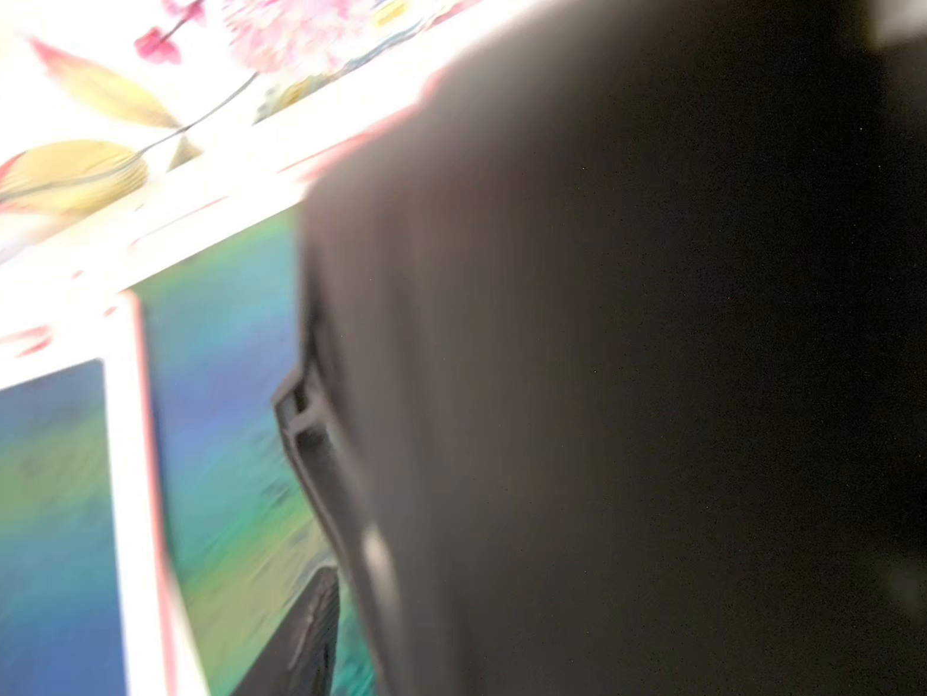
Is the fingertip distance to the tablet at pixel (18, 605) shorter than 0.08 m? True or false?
false
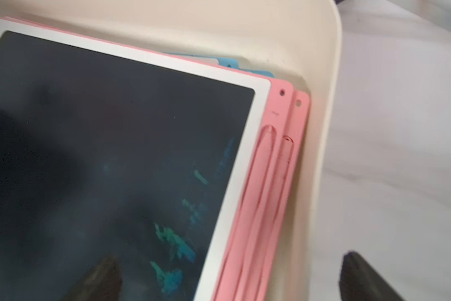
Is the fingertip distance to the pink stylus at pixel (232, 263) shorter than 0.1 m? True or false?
true
